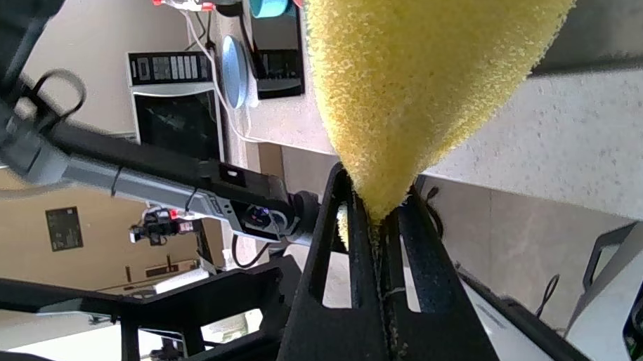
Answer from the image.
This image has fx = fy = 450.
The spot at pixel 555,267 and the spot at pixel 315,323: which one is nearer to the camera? the spot at pixel 315,323
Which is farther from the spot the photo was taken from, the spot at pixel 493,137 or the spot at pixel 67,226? the spot at pixel 67,226
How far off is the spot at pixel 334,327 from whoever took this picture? 0.08 m
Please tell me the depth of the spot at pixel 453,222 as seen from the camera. 1.96 m
